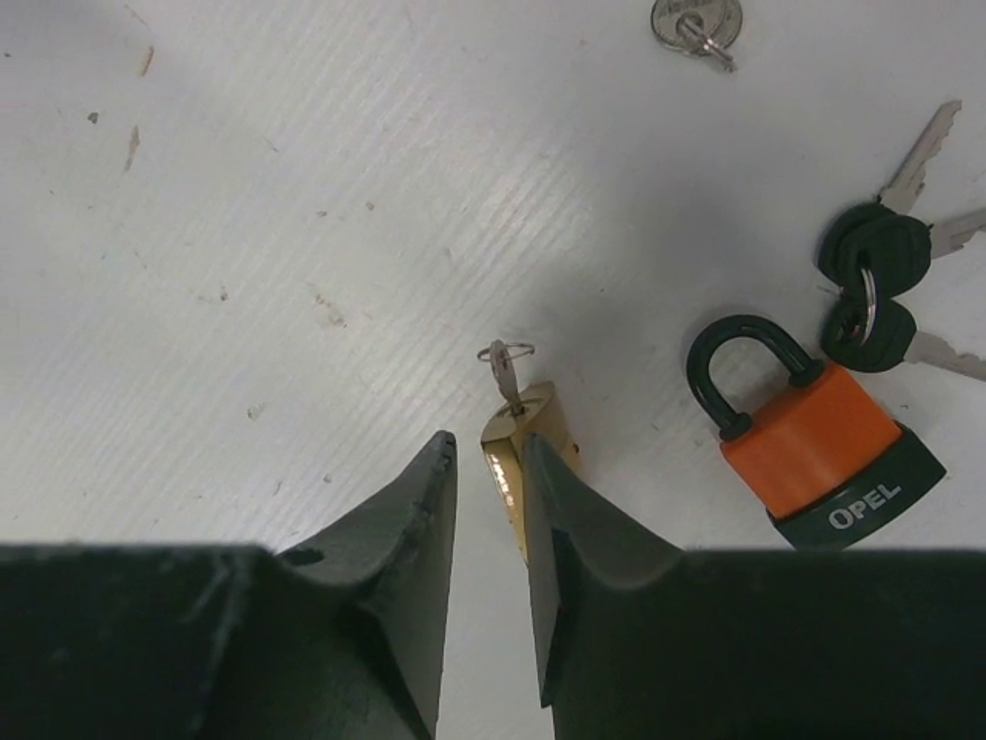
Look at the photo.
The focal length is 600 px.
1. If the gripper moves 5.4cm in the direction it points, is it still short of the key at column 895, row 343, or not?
No.
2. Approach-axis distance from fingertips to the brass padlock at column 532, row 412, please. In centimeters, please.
1.6cm forward.
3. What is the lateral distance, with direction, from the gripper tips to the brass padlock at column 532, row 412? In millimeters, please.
12mm to the right, more or less.
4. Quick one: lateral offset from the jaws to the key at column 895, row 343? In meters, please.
0.116m to the right or so.
